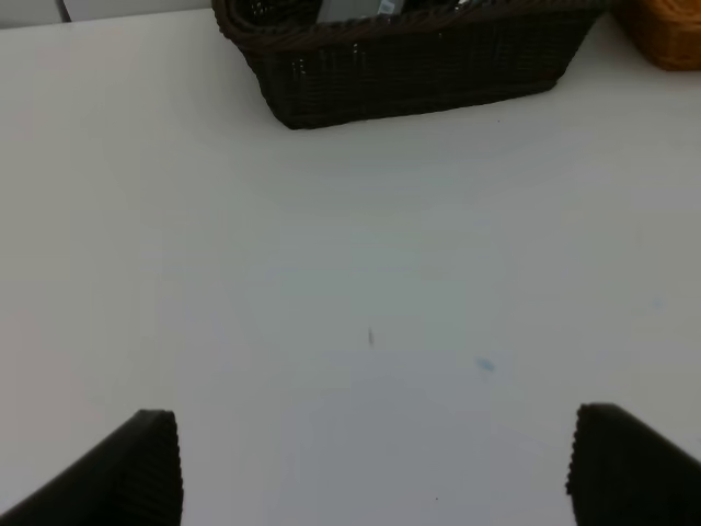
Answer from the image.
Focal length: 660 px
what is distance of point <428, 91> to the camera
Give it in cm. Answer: 54.6 cm
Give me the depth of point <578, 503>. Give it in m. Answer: 0.111 m
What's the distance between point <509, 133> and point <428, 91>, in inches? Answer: 3.2 in
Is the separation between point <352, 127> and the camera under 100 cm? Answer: yes
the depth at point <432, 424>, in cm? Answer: 40.1 cm
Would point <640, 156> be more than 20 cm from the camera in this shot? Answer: yes
